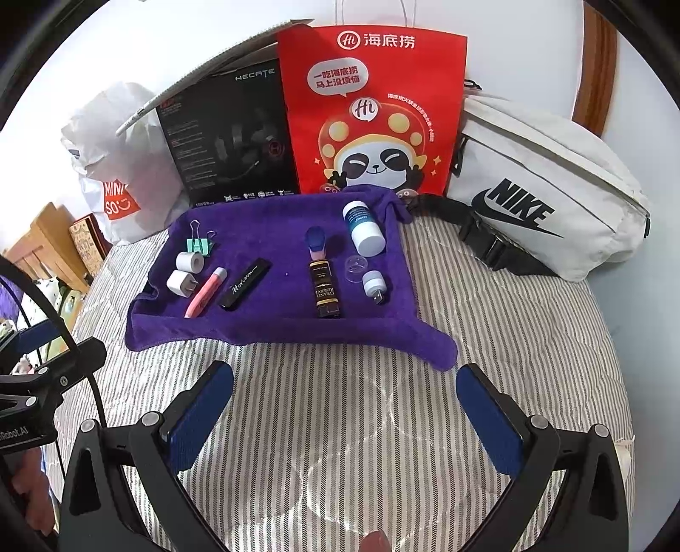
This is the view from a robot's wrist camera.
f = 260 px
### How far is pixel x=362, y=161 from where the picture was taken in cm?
~33.2 cm

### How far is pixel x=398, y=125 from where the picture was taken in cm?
~28.7 cm

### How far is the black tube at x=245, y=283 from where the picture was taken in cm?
~29.3 cm

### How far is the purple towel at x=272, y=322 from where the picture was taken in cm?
~23.6 cm

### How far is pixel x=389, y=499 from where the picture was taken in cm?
~16.6 cm

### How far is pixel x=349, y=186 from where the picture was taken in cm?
~36.0 cm

